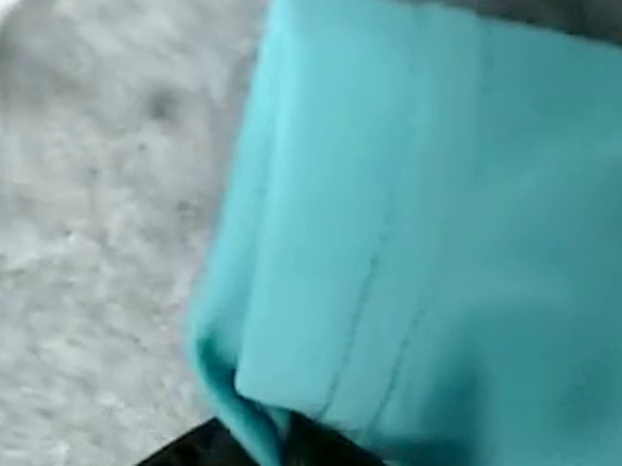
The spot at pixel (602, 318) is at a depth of 11 cm.
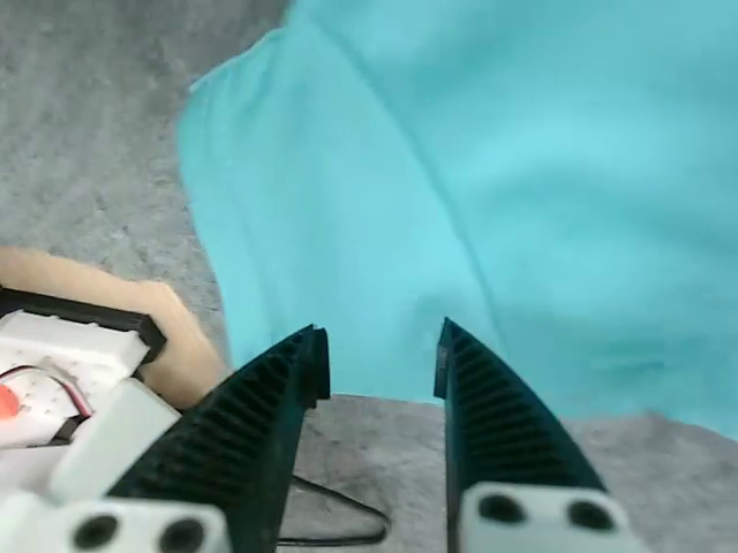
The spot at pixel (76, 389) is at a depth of 20 cm.
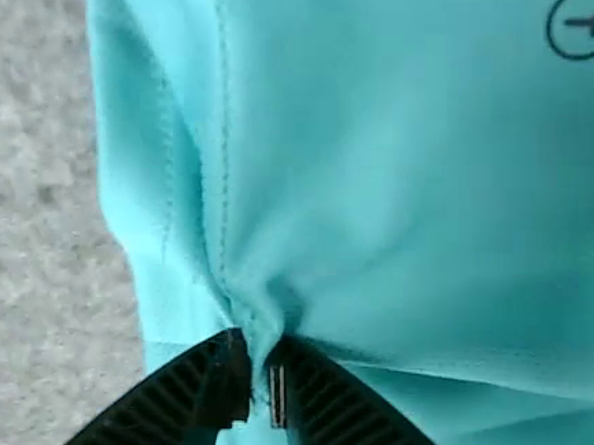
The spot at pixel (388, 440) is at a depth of 9 cm.
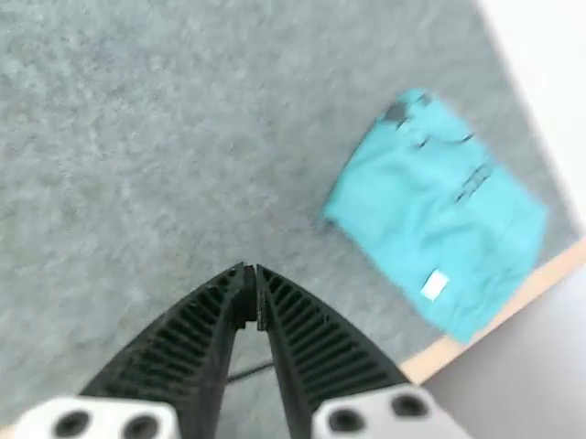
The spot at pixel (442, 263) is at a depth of 31 cm.
